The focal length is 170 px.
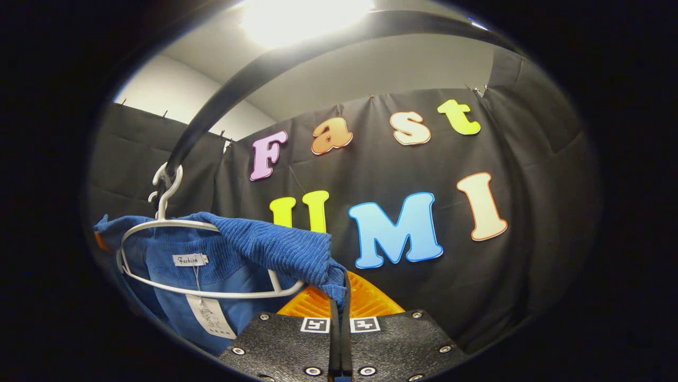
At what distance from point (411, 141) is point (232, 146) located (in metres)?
1.244

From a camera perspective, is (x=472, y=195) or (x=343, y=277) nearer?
(x=343, y=277)

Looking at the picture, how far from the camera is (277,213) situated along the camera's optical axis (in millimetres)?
795

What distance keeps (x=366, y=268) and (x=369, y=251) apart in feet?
0.268

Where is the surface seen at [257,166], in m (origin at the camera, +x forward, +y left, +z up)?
(0.935, 0.500, 0.195)

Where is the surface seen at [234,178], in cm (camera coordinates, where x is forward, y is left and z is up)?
(94.7, 68.4, 12.3)

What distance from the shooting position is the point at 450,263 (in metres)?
0.509

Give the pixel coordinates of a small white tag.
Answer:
(189,259)

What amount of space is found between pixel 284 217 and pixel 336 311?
2.459 ft

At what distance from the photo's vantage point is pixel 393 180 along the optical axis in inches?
27.05

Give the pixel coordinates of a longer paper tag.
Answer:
[214,317]

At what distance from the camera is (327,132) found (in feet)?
2.792

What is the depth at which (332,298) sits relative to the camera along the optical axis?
9.2 cm

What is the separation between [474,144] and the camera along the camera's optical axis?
57.7 cm

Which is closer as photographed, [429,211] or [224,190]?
[429,211]

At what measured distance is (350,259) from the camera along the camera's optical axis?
2.148 feet

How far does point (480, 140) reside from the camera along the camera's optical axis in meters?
0.566

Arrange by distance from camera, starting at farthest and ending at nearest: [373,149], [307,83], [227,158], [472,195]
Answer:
[307,83], [227,158], [373,149], [472,195]

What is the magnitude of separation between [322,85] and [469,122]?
1993 mm
